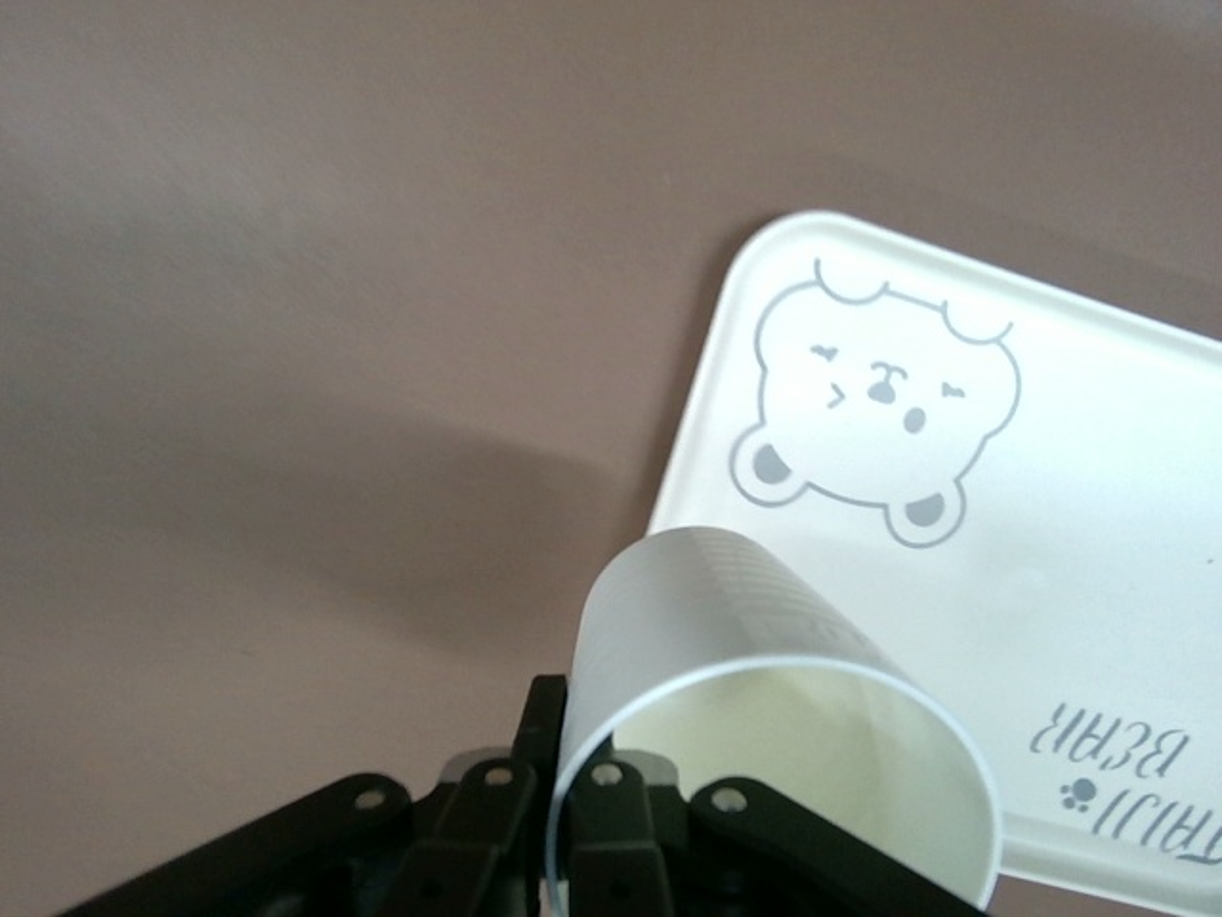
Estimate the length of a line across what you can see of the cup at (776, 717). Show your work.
Real size ≈ 6.9 cm
Endpoints: (566, 722), (948, 713)
Size in pixels = √((948 - 566)² + (722 - 713)²) = 382 px
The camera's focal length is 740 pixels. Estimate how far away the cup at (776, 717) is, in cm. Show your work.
Depth = focal length · real size / size in pixels = 740 · 6.9 / 382 = 13.4 cm
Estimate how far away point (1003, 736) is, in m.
0.297
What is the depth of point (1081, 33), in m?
0.256
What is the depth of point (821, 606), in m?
0.169
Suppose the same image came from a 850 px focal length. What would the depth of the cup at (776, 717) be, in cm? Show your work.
Depth = focal length · real size / size in pixels = 850 · 6.9 / 382 = 15.4 cm
